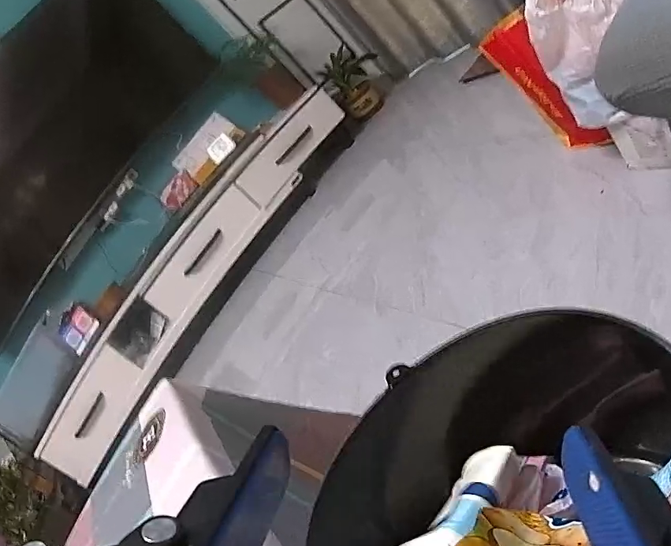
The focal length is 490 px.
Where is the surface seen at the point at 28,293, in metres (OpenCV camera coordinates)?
(-1.406, 0.060, 1.883)

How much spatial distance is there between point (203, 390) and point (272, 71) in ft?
6.510

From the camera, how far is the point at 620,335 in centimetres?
20.2

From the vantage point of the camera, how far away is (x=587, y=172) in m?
0.946

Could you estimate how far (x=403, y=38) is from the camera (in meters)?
2.396

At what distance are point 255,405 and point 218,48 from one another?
205.2 centimetres

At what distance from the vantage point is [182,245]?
1.952 m

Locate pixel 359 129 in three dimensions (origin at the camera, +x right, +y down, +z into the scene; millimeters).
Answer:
(106, -723, 2390)

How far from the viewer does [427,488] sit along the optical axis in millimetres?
284

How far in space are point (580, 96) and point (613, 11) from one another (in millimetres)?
206

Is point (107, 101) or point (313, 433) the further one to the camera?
point (107, 101)

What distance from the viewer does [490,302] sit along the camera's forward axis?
913mm

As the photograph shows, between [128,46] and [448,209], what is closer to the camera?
[448,209]

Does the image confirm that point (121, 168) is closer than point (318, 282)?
No

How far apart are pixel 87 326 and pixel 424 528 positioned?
193.1cm

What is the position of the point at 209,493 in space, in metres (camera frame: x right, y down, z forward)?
(-0.027, 0.043, 0.088)

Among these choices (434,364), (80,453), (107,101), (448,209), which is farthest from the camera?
(107,101)

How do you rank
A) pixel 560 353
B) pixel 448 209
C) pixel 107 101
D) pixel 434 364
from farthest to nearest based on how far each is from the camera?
pixel 107 101
pixel 448 209
pixel 434 364
pixel 560 353

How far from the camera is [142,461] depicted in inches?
21.01

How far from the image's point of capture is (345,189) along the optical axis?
1.938 metres

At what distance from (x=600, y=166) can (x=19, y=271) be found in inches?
87.44

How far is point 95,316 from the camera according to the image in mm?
1892

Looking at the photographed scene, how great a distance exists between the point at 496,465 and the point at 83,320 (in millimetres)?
1974
